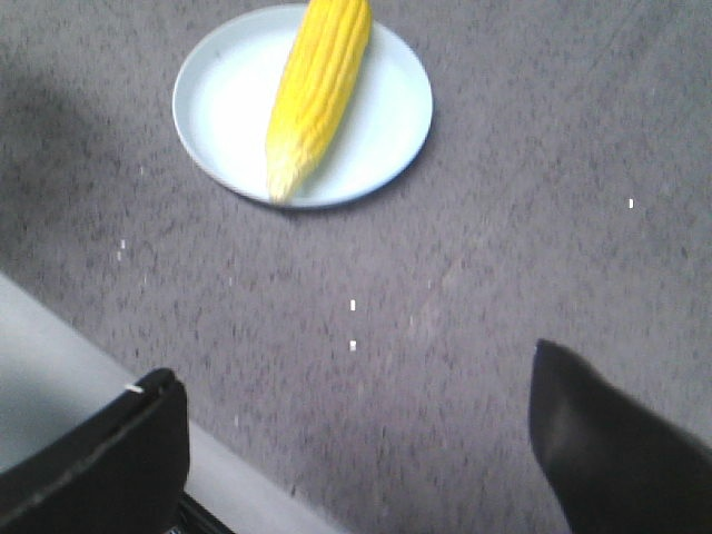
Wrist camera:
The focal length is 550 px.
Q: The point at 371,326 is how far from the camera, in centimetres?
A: Roughly 34.0 centimetres.
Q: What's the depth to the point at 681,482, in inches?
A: Roughly 2.7 inches.
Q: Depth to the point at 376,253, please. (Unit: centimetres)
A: Roughly 36.3 centimetres.
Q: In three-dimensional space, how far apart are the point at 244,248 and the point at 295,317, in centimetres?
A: Roughly 5.9 centimetres.
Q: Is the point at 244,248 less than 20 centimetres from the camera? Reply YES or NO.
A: NO.
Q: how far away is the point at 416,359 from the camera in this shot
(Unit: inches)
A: Roughly 13.1 inches.
